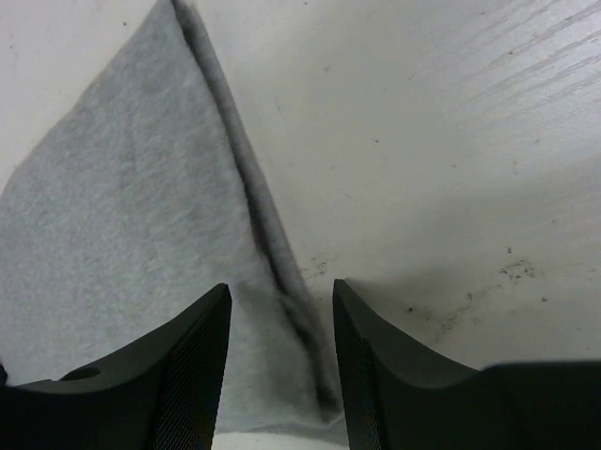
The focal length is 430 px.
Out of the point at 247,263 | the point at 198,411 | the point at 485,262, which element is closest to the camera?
the point at 198,411

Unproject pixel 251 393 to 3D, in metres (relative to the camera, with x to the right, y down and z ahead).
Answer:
(-0.021, 0.074, 0.183)

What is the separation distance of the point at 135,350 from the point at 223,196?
9.4cm

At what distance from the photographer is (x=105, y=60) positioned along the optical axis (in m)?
0.205

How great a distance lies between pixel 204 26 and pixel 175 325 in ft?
0.391

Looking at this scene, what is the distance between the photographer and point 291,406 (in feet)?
0.562

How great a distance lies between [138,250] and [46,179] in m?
0.094

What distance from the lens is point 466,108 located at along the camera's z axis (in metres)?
0.116

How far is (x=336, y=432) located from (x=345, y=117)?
0.120 metres

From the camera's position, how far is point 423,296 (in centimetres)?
13.4

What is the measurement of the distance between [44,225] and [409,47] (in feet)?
0.833

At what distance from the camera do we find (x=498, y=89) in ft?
0.365

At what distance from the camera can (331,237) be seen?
15.0cm

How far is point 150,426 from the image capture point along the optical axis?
0.063 meters

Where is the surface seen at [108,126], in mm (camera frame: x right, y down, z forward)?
(-96, -49, 211)

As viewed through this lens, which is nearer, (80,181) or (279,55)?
(279,55)

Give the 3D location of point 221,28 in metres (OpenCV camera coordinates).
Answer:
(-0.030, -0.074, 0.160)

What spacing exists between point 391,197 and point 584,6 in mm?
66

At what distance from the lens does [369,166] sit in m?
0.136

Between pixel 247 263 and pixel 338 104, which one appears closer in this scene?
pixel 338 104

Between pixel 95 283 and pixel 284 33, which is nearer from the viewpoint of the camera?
pixel 284 33

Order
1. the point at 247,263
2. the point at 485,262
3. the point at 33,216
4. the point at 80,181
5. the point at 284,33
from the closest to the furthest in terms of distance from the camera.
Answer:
1. the point at 485,262
2. the point at 284,33
3. the point at 247,263
4. the point at 80,181
5. the point at 33,216

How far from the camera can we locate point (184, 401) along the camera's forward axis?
0.276 ft
